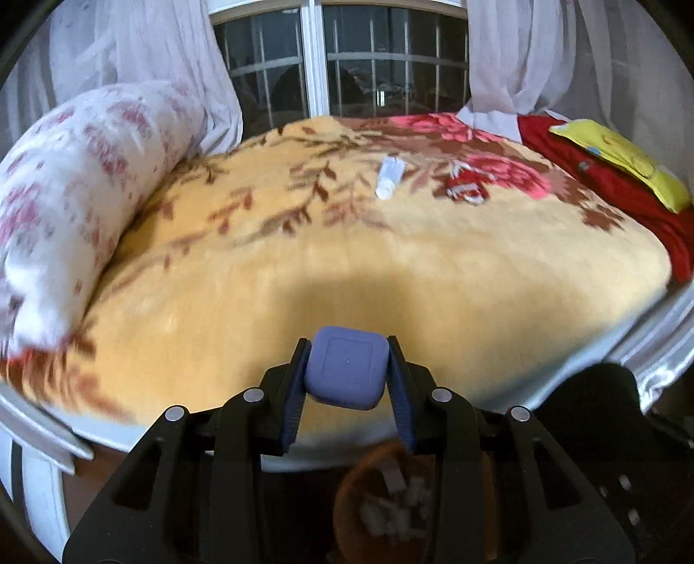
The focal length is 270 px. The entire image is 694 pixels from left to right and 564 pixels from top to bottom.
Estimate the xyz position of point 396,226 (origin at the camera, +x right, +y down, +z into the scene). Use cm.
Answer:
(4.8, -5.6, 26.3)

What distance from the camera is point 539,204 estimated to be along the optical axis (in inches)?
13.11

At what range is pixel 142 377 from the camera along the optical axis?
0.137 metres

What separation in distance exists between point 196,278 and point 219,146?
1.722 feet

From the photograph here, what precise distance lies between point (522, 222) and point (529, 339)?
17.9 centimetres

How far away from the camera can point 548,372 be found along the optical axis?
0.166 m

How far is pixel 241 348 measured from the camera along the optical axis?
0.158 m

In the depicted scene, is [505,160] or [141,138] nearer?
[141,138]

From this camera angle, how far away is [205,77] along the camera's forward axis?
0.447 m

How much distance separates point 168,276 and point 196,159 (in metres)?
0.473

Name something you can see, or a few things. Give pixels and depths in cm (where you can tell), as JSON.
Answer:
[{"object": "small lavender rounded-square case", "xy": [345, 369], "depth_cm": 9.6}, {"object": "small white tube", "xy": [387, 177], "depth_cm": 34.9}, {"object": "crumpled red-and-white wrapper", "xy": [466, 187], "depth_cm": 32.1}, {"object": "barred window", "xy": [338, 65]}, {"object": "yellow pillow", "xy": [624, 165]}, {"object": "brown basket", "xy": [382, 498], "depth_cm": 40.3}]

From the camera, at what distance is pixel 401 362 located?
95 mm

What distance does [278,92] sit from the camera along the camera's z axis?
2.098ft

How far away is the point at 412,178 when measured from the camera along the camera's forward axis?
37.9cm

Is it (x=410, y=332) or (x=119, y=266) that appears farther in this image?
(x=119, y=266)

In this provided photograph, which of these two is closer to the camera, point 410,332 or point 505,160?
point 410,332

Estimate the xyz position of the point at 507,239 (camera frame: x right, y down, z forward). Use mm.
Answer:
(149, -40, 218)

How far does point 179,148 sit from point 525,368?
647 millimetres
